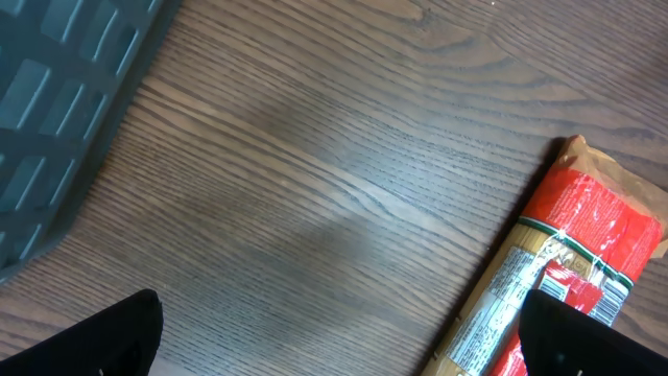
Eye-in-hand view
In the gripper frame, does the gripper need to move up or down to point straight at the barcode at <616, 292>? down
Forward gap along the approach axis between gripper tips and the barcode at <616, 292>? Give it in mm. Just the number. 88
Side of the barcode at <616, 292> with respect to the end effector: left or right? right
